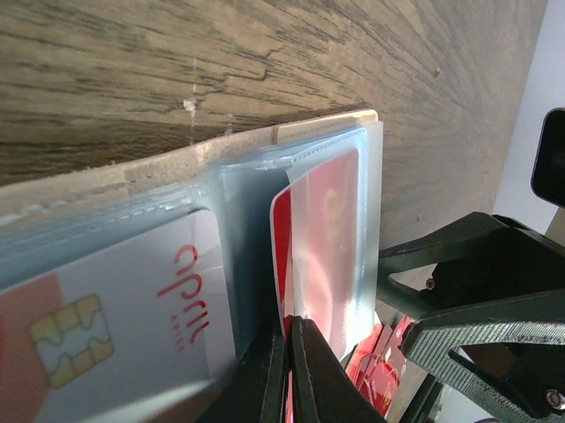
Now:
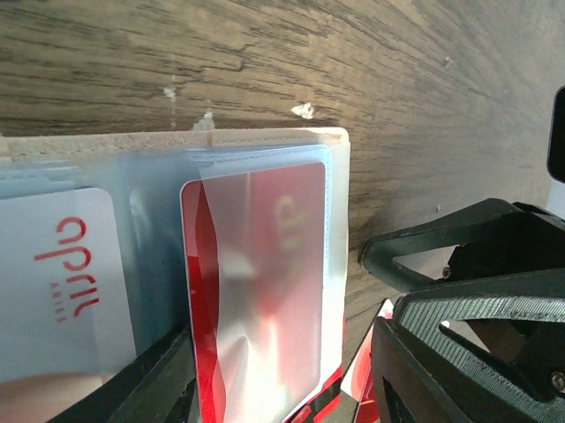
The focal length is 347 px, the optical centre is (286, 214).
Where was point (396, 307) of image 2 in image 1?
[407, 333]
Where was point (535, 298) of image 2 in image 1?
[542, 322]
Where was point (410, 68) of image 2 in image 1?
[410, 79]
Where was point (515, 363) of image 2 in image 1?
[507, 379]
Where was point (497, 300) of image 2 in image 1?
[506, 326]
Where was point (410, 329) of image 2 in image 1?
[421, 355]
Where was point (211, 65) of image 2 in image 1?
[234, 73]
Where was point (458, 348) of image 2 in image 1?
[464, 371]
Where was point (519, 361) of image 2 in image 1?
[512, 377]
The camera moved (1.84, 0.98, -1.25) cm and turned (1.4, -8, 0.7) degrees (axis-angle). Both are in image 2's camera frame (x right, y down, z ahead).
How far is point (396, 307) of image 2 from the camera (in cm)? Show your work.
In image 1: (407, 333)
Lens distortion: small
Corrected for the turn = (407, 333) rotated by (-1.4, 8, -0.7) degrees = (468, 348)
Disparity in x = 468 - 396 = 72 px
Pixels from centre = 468 - 286 = 182 px
Depth = (focal length * move right - pixels from centre * move ahead) / disparity = (347 * 1.84 - 182 * (-1.25)) / 72 = (638.48 - (-227.5)) / 72 = 865.98 / 72 = 12.0 cm
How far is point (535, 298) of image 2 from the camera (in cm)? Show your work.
In image 1: (542, 322)
Lens distortion: small
Corrected for the turn = (542, 322) rotated by (-1.4, 8, -0.7) degrees = (630, 342)
Disparity in x = 630 - 535 = 95 px
Pixels from centre = 630 - 286 = 344 px
Depth = (focal length * move right - pixels from centre * move ahead) / disparity = (347 * 1.84 - 344 * (-1.25)) / 95 = (638.48 - (-430)) / 95 = 1068.48 / 95 = 11.2 cm
